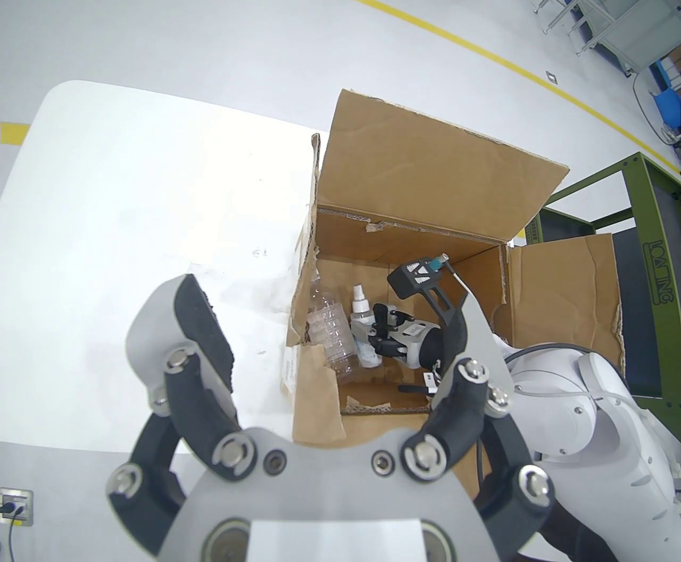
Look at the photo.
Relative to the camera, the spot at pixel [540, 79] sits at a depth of 200 cm.
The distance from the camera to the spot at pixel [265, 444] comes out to 6 cm.
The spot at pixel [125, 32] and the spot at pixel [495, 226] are 178 cm apart.
